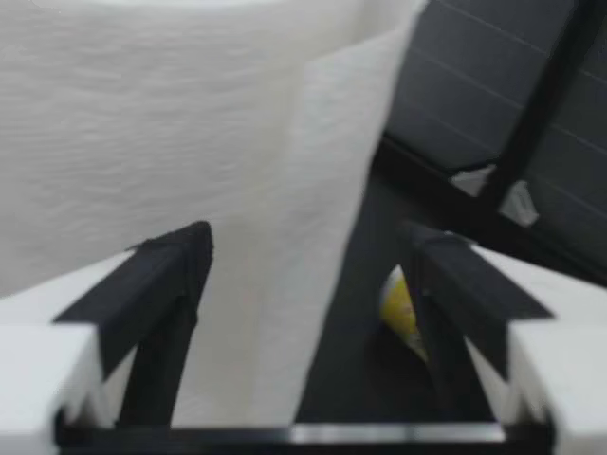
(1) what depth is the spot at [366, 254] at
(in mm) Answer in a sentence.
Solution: The distance between the lens and the spot at [366, 254] is 503 millimetres.
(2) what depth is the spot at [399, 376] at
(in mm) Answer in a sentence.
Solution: The distance between the lens and the spot at [399, 376] is 412 millimetres.
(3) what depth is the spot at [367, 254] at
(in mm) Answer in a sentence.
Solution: The distance between the lens and the spot at [367, 254] is 504 millimetres.
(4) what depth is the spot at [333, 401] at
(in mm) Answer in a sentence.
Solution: The distance between the lens and the spot at [333, 401] is 388 millimetres.
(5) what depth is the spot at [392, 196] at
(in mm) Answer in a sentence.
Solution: The distance between the lens and the spot at [392, 196] is 568 millimetres.
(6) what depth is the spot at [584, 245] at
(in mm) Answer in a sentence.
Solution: The distance between the lens and the spot at [584, 245] is 520 millimetres.
